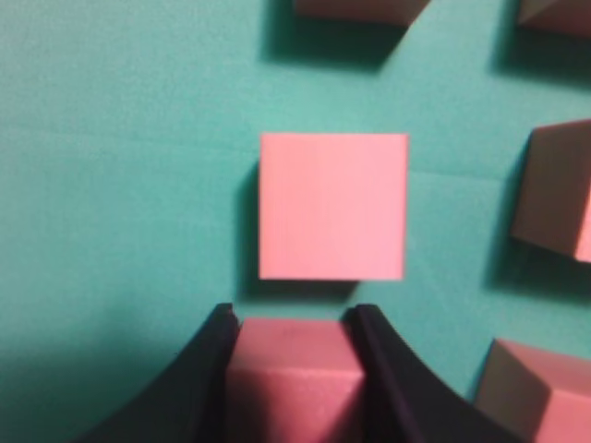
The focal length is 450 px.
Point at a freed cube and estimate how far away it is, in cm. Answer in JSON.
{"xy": [552, 214], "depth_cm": 10.2}
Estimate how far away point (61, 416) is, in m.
0.128
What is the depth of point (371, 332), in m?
0.100
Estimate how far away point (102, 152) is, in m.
0.119
